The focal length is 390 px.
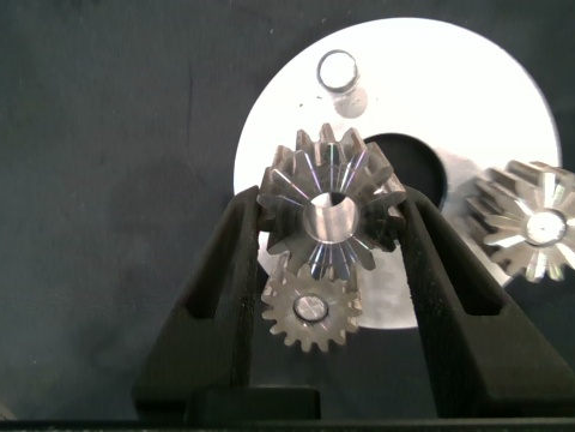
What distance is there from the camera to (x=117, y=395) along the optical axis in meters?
0.239

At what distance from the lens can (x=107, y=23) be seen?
173 mm

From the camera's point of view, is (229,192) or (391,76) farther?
(229,192)

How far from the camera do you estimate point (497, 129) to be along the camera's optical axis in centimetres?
15.4

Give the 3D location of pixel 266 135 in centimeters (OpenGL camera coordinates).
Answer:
(-0.9, 3.5, -16.9)

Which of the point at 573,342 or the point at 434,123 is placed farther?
the point at 573,342

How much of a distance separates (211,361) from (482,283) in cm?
5.9

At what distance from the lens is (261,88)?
0.171 metres

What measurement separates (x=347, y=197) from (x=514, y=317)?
4.9 centimetres

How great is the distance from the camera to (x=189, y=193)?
192 mm

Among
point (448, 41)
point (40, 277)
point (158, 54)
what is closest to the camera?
point (448, 41)

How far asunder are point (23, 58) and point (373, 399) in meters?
0.247

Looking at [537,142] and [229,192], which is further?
[229,192]

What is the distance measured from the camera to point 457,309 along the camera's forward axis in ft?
0.253

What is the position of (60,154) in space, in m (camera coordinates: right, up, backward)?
(-0.114, 0.031, -0.195)

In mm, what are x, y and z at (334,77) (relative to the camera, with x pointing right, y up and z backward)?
(16, 47, -133)

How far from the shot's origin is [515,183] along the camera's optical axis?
0.451 ft

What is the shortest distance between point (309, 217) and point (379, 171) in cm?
2.3

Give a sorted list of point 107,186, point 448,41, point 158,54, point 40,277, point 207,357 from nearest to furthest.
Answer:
point 207,357 < point 448,41 < point 158,54 < point 107,186 < point 40,277

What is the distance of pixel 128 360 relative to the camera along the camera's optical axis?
230 mm

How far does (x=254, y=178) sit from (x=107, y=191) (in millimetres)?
80

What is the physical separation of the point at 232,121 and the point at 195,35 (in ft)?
0.130

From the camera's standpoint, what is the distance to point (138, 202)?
0.648 ft
